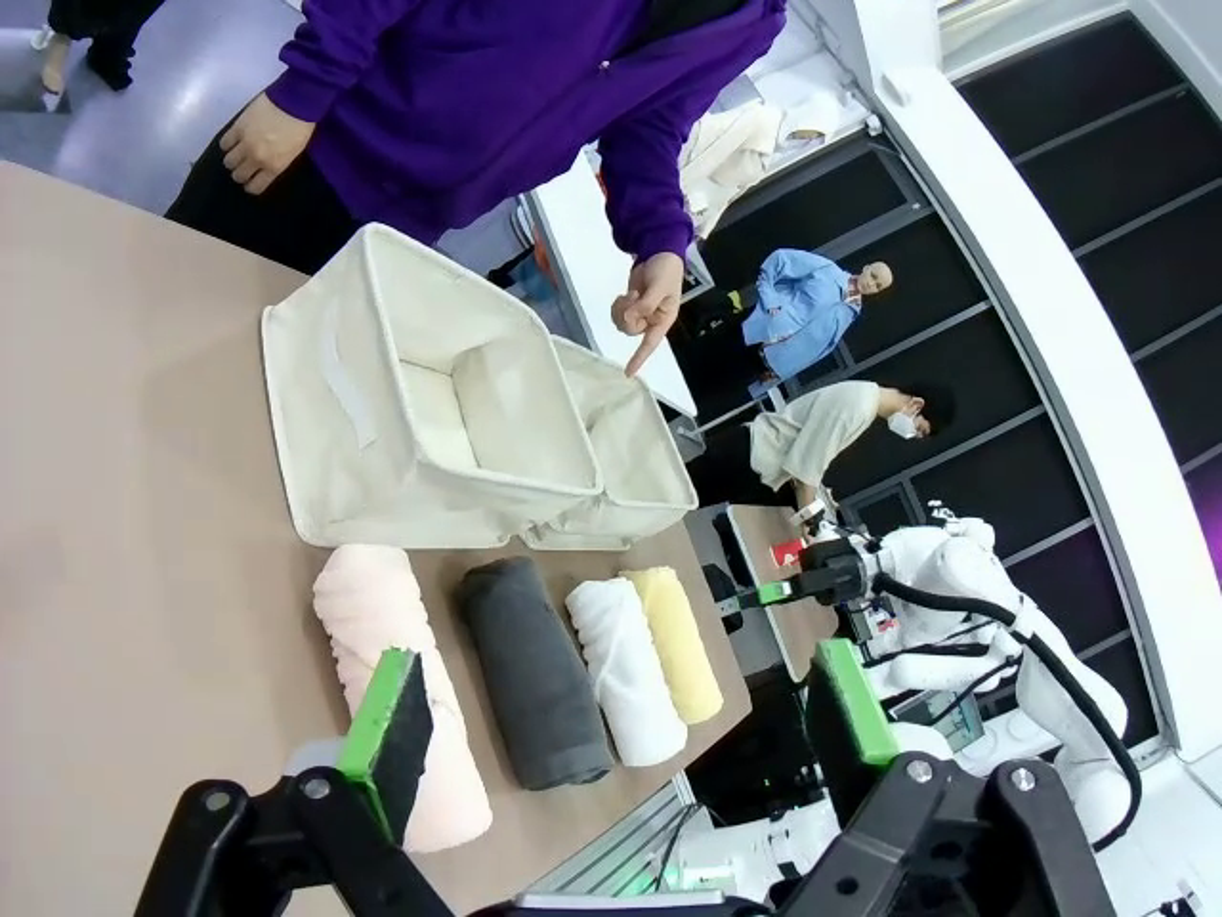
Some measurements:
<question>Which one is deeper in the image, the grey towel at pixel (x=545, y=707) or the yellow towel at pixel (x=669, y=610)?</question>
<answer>The yellow towel</answer>
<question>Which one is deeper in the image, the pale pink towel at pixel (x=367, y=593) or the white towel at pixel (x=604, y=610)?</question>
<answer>The white towel</answer>
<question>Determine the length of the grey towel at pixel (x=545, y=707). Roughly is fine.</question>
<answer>Around 20 cm</answer>
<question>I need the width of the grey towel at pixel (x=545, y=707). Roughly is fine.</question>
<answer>Around 9 cm</answer>
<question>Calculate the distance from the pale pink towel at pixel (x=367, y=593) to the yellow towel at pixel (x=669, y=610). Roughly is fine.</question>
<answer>Around 53 cm</answer>
